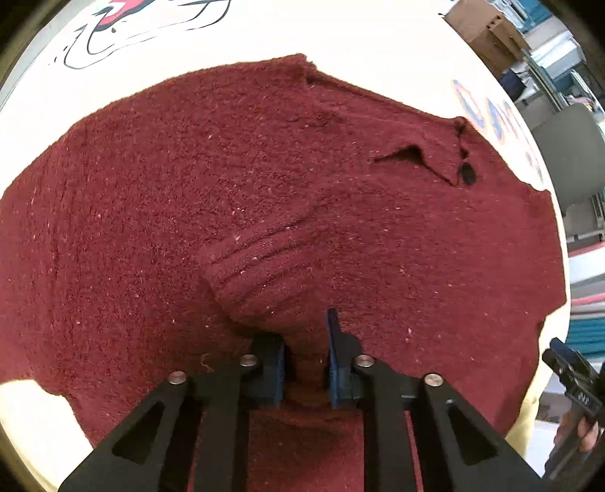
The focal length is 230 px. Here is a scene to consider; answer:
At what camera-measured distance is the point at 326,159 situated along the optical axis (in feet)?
0.383

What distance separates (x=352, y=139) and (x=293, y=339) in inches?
4.45

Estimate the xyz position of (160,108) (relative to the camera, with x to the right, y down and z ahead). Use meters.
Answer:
(-0.083, -0.085, 0.094)

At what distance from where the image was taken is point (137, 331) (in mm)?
90

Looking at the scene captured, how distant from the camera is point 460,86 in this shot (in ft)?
0.634

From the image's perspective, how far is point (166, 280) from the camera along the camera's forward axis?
0.308ft

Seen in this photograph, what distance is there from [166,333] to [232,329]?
0.112 feet

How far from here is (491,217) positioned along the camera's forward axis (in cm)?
15.7

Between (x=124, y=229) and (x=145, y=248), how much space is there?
1.7 centimetres

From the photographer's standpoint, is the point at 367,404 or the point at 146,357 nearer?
the point at 367,404

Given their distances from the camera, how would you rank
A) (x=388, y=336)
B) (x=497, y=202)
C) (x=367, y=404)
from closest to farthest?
(x=367, y=404) → (x=388, y=336) → (x=497, y=202)

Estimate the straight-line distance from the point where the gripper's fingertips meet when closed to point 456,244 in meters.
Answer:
0.117

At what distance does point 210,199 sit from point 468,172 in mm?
198

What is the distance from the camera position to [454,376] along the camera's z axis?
4.89 inches

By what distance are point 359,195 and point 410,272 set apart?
0.177ft

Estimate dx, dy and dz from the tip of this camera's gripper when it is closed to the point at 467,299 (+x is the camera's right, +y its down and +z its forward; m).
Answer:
(0.118, -0.004, 0.007)

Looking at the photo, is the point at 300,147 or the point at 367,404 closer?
the point at 367,404

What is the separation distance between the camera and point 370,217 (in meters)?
0.121

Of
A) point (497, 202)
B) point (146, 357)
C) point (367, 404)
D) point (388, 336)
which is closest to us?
point (367, 404)

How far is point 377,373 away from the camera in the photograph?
0.234 feet

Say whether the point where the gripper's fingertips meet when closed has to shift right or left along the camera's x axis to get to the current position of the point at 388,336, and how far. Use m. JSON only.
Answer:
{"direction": "right", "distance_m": 0.047}

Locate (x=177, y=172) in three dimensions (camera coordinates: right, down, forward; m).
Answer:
(-0.062, -0.041, 0.096)

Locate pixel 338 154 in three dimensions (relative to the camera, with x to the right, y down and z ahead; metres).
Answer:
(0.018, -0.057, 0.119)

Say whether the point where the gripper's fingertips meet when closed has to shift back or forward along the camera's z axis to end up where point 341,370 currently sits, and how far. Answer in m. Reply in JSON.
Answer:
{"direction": "back", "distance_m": 0.054}

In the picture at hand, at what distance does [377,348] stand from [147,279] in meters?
0.123

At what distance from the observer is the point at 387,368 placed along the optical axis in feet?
0.243

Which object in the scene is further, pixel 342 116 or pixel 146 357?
pixel 342 116
